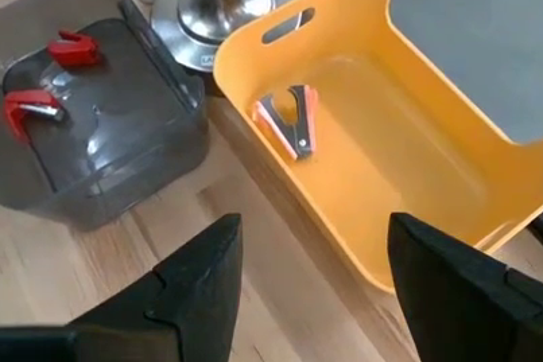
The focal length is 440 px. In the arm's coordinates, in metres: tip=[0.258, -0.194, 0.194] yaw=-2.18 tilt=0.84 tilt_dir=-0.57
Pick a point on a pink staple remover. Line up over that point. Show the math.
Pink staple remover: pixel (303, 137)
Going straight down, the gripper lands at: (309, 323)
Gap right in the picture: about -0.002 m
Gap up in the picture: about 0.128 m
Picture right, in the arm's axes = (cos(yaw), sin(yaw)) = (cos(-2.18), sin(-2.18)) = (-0.572, -0.820)
Picture up, in the arm's axes = (-sin(yaw), cos(yaw)) = (0.820, -0.572)
Move = gap right * picture right + gap up * picture up = -0.002 * (-0.572, -0.820) + 0.128 * (0.820, -0.572) = (0.106, -0.072) m
New position = tip + move = (0.258, -0.194) + (0.106, -0.072) = (0.364, -0.266) m
Length of the move = sqrt(0.106^2 + (-0.072)^2) = 0.128 m
Lined up before moving (within 0.02 m)? 0.128 >= 0.02, so no
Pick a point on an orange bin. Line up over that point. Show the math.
Orange bin: pixel (407, 143)
Going straight down, the gripper lands at: (309, 323)
Gap right in the picture: about 0.078 m
Gap up in the picture: about 0.129 m
Picture right, in the arm's axes = (cos(yaw), sin(yaw)) = (cos(-2.18), sin(-2.18)) = (-0.572, -0.820)
Picture up, in the arm's axes = (-sin(yaw), cos(yaw)) = (0.820, -0.572)
Move = gap right * picture right + gap up * picture up = 0.078 * (-0.572, -0.820) + 0.129 * (0.820, -0.572) = (0.061, -0.138) m
New position = tip + move = (0.258, -0.194) + (0.061, -0.138) = (0.319, -0.332) m
Length of the move = sqrt(0.061^2 + (-0.138)^2) = 0.151 m
Lined up before moving (within 0.02 m)? 0.151 >= 0.02, so no
